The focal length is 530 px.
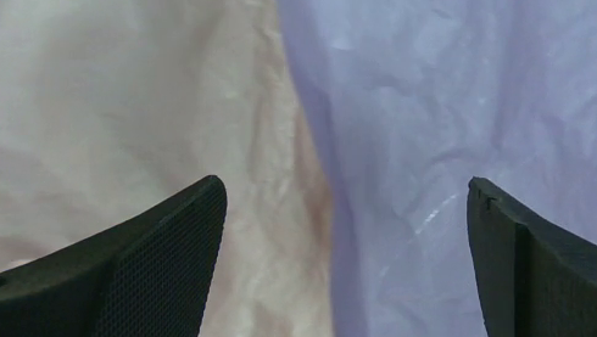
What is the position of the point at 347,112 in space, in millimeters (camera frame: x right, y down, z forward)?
(27, -30, 272)

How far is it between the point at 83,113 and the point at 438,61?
6.87 inches

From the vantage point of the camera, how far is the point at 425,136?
26.3cm

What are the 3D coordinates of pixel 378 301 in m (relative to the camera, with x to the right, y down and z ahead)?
(0.044, 0.071, 0.285)

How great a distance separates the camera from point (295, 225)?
28.0 cm

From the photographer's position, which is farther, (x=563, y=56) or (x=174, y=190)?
(x=174, y=190)

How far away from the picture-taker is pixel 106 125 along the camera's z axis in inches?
10.66

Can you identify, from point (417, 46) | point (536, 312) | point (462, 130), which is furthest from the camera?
point (462, 130)

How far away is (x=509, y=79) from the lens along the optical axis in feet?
0.81

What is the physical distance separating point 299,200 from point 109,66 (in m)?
0.12

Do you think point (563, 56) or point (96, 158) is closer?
point (563, 56)

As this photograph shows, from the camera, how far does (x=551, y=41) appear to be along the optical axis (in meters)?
0.24

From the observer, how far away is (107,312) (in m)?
0.09

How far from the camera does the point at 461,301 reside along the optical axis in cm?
28.8

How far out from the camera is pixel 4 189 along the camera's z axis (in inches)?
10.69

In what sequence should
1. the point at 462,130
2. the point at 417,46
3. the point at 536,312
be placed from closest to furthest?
the point at 536,312 → the point at 417,46 → the point at 462,130

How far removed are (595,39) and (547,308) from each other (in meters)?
0.21

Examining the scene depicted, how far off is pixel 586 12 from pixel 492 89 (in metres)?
0.06

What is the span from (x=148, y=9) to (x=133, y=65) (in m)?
0.03

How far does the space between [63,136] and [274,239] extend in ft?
0.38

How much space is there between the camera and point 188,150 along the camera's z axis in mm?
274

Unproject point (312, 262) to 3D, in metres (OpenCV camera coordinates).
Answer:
(0.009, 0.049, 0.282)

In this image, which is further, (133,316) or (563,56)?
(563,56)
